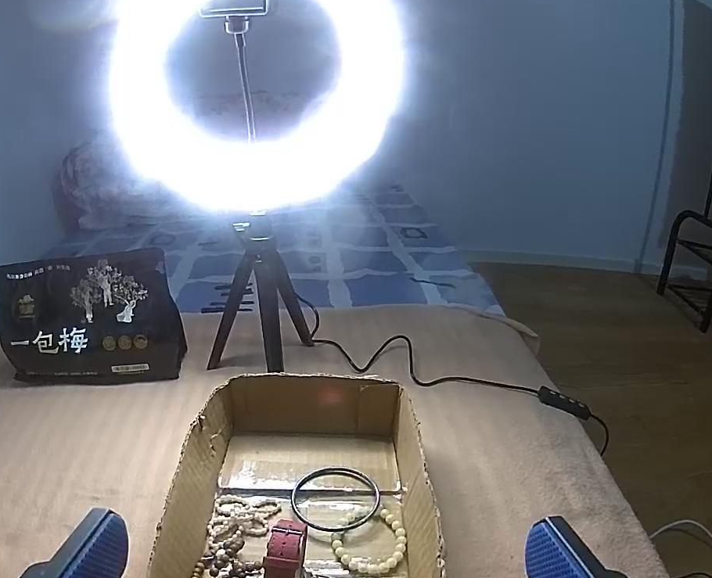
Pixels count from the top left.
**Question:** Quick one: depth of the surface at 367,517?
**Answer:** 336 millimeters

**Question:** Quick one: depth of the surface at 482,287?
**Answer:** 830 millimeters

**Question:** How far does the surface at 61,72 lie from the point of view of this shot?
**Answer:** 1085 millimeters

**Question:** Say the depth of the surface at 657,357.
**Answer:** 1279 millimeters

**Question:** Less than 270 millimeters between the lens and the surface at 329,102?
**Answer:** no

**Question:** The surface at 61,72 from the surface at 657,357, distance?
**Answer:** 1939 millimeters

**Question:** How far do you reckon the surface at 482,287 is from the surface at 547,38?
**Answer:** 1314 millimeters

